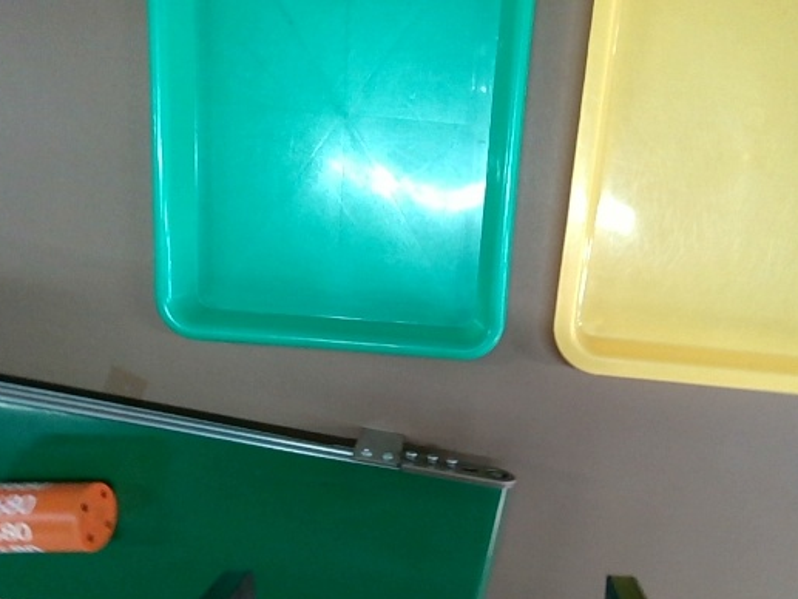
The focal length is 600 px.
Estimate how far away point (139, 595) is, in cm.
42.5
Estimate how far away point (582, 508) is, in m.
0.50
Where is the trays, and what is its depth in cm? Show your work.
Pixel: (340, 162)
Edges: (155, 179), (510, 179)
Apparent size = 510 - 155 = 355 px
Physical size: about 24.7 cm
Depth = focal length * physical size / apparent size = 600 * 24.7 / 355 = 41.7 cm
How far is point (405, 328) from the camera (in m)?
0.46
